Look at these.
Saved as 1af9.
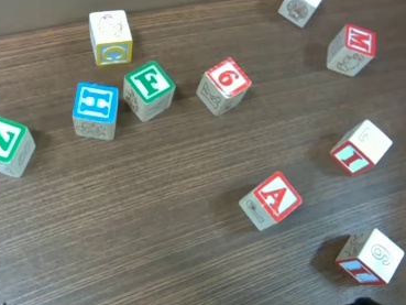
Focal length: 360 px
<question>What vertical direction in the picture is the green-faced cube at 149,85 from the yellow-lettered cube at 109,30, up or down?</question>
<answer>down</answer>
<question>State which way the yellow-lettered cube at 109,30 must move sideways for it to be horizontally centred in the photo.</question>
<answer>right</answer>
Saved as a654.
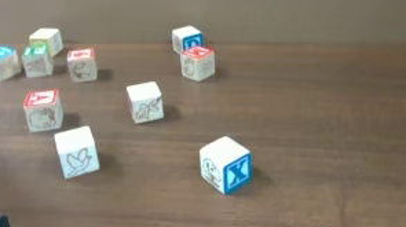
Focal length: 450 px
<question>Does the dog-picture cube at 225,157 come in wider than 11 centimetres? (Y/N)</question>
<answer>N</answer>
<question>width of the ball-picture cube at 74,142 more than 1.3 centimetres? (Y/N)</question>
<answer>Y</answer>
